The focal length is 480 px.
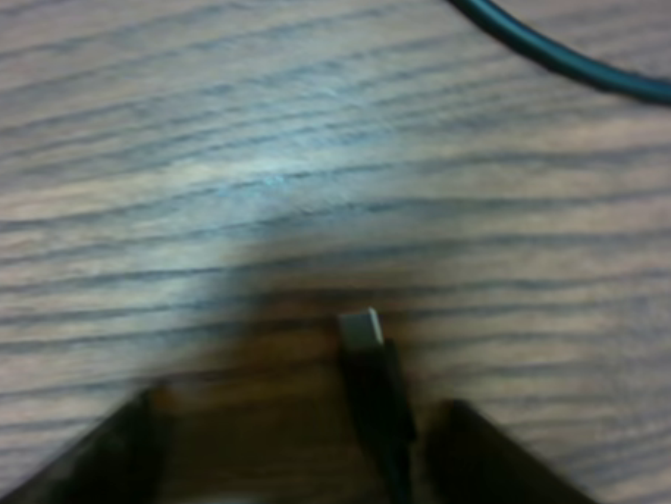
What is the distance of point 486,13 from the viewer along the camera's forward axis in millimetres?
102

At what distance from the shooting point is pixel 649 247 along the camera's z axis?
10.6 centimetres

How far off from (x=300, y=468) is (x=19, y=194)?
83mm

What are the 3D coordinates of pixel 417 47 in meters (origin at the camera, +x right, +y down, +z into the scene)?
(0.018, -0.044, 0.103)

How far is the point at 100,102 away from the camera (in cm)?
9.8

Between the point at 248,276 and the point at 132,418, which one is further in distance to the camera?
the point at 248,276

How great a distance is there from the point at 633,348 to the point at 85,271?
0.386 ft

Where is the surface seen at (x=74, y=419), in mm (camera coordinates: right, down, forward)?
(-55, 35, 96)

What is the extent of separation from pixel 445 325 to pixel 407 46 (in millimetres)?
60

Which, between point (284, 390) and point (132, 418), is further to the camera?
point (284, 390)

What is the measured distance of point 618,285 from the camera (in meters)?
0.105

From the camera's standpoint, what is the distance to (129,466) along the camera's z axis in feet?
0.231

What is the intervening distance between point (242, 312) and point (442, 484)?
5.1cm

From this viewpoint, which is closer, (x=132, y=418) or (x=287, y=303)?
(x=132, y=418)

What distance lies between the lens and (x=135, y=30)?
99mm

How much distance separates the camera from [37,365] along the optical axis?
9.6 centimetres

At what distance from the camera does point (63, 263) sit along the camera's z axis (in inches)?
3.81

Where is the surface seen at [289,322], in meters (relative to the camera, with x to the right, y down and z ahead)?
(-0.010, 0.015, 0.100)

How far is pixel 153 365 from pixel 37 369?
2.4cm

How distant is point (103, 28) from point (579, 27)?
10.3 cm

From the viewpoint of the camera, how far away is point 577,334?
4.12 inches
